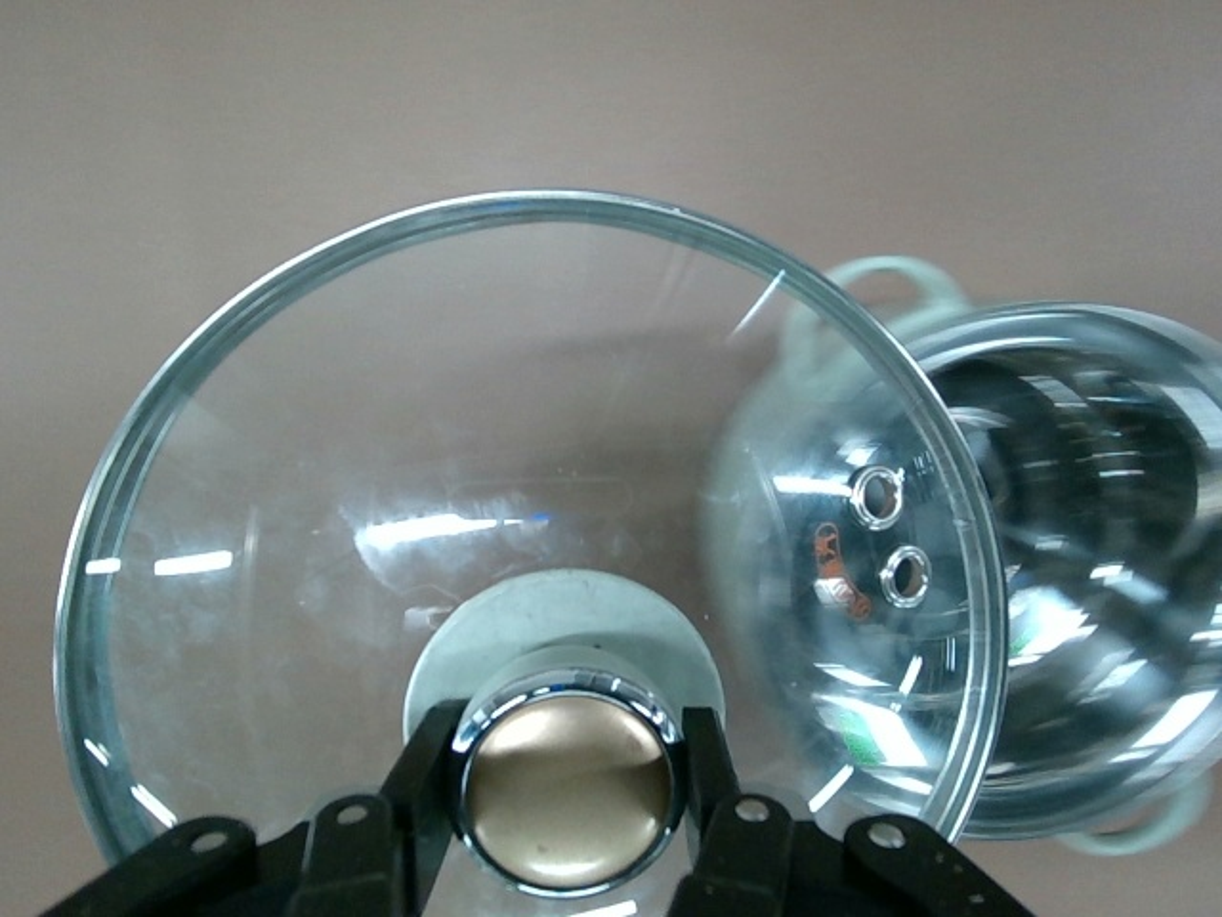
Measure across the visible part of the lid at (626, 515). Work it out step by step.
Actual size ≈ 22.9 cm
Edges: (75, 531), (985, 506)
Apparent size = sqrt((985 - 75)^2 + (531 - 506)^2) = 910 px
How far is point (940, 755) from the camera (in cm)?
21.0
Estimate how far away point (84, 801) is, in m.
0.18
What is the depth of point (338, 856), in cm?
10.0
